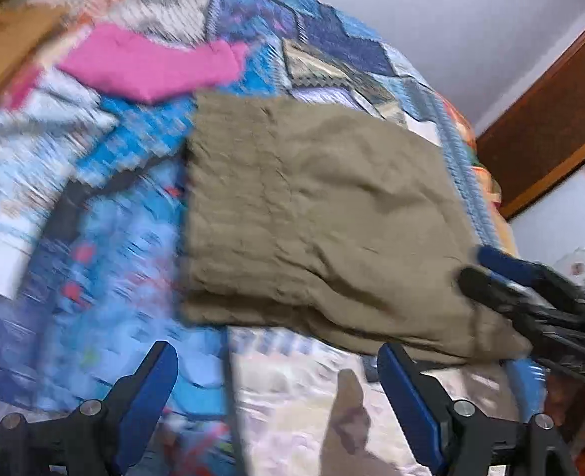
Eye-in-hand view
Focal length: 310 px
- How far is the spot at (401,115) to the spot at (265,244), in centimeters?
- 45.0 cm
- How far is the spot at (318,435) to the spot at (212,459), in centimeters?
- 4.3 cm
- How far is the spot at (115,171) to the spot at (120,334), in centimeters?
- 15.9 cm
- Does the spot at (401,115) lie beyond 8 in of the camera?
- yes
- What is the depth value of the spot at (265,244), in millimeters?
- 138 mm
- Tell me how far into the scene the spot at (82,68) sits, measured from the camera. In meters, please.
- 0.264 m
